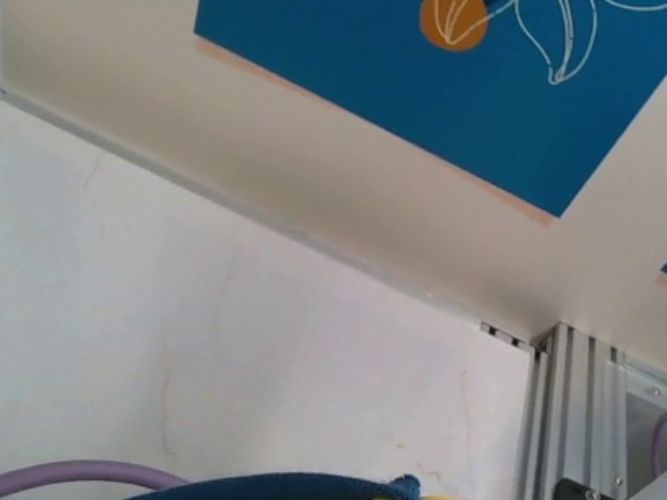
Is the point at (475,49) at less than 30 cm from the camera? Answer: no
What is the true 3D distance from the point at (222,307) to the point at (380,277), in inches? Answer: 7.3 in
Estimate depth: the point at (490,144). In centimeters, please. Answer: 62.9 cm
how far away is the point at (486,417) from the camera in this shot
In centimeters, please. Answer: 60.1 cm
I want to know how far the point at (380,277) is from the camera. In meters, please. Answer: 0.704 m
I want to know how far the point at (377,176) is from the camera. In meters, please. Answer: 0.694 m
